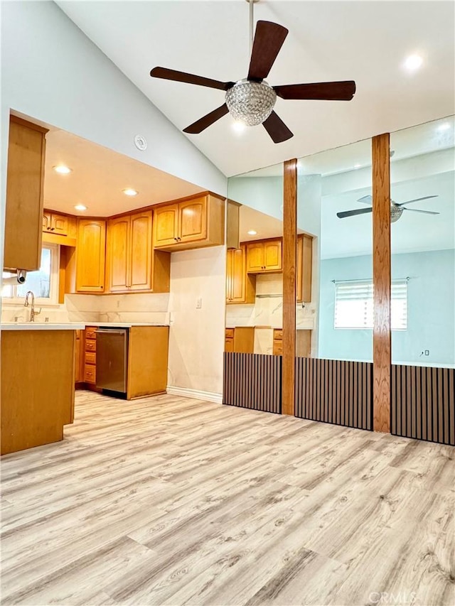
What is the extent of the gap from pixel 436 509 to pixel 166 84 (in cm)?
351

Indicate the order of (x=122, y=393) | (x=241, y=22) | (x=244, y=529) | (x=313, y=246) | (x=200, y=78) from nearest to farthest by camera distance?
(x=244, y=529) → (x=200, y=78) → (x=241, y=22) → (x=313, y=246) → (x=122, y=393)

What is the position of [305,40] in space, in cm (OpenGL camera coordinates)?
(54, 181, -264)

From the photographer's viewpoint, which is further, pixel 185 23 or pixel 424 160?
pixel 424 160

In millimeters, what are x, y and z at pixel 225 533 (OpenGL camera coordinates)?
(-11, -996, -1643)

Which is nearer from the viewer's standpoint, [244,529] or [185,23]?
[244,529]

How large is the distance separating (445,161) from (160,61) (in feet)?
7.97

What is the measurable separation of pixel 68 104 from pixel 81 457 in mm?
2558

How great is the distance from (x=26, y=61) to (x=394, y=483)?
3.60 metres

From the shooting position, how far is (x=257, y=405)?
4.07 metres

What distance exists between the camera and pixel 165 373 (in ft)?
16.0

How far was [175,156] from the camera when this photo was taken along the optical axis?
3.76 metres

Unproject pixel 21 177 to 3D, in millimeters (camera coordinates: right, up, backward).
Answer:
(-1481, 900, -2742)

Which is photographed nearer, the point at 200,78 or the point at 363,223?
the point at 200,78

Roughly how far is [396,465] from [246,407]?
74.4 inches

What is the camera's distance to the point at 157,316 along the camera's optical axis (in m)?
5.06

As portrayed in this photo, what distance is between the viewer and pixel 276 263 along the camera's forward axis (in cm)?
400

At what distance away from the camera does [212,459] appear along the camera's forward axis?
2.54 meters

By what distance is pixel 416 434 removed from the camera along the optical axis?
3.10 m

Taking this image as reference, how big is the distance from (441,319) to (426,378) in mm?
492

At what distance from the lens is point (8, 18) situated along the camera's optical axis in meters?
2.51

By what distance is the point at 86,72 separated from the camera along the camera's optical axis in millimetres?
2973

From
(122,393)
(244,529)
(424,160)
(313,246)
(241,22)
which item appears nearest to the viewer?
(244,529)
